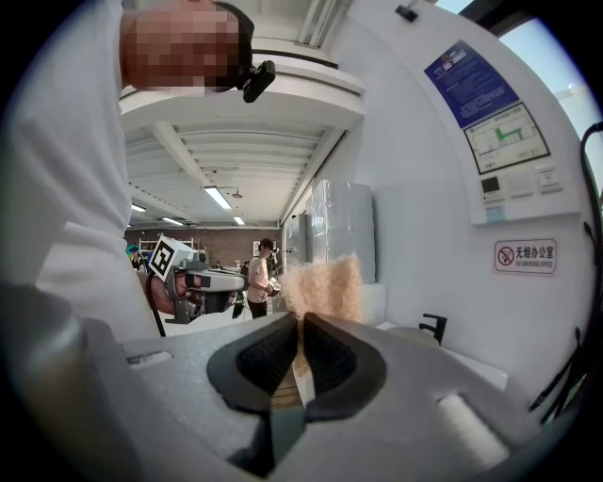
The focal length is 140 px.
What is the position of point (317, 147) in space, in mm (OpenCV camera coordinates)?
(193, -1302, 1782)

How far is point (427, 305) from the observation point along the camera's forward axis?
0.55m

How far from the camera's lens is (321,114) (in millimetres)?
996

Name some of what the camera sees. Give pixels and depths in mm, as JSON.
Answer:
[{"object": "scrubber", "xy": [325, 287], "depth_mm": 112}]

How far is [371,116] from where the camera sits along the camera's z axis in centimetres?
87.1

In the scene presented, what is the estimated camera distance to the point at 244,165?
86.84 inches

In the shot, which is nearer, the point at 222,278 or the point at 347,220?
the point at 222,278

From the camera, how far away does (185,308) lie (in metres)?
0.20

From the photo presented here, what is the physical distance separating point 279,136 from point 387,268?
191.2 centimetres

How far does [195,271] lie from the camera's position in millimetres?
208

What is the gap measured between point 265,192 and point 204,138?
1968mm

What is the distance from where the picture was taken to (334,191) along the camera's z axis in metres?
0.88

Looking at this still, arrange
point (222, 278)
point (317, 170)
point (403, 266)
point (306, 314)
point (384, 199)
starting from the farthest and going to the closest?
point (317, 170)
point (384, 199)
point (403, 266)
point (222, 278)
point (306, 314)

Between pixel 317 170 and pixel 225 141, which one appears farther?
pixel 317 170

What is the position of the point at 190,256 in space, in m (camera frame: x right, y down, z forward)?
(-0.228, 0.033, 0.244)

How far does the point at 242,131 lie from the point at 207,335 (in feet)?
6.87

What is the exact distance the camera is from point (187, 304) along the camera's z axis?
0.20 meters

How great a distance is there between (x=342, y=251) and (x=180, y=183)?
352.1 centimetres
